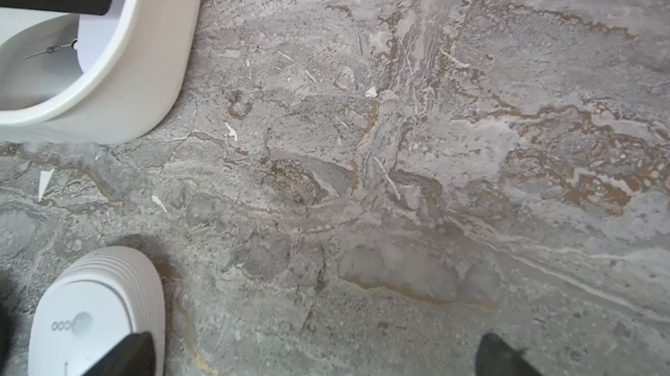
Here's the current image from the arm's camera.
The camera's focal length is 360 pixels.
Q: How far apart are the jaw tips and the white mouse located at (x=101, y=302)?
A: ~11.6 cm.
